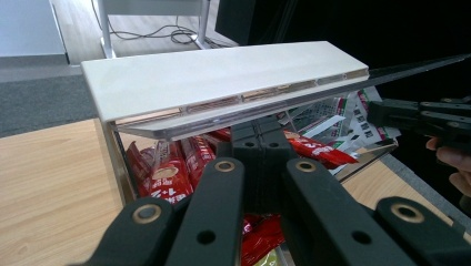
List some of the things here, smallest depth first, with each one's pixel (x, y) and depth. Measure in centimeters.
red snack packet: [250, 221]; 13.4 cm
red snack packet: [267, 235]; 13.7 cm
red snack packet: [169, 176]; 14.1 cm
white storage box: [143, 100]; 14.5 cm
red snack packet: [330, 157]; 15.5 cm
red snack packet: [198, 153]; 16.7 cm
black cable: [181, 30]; 229.8 cm

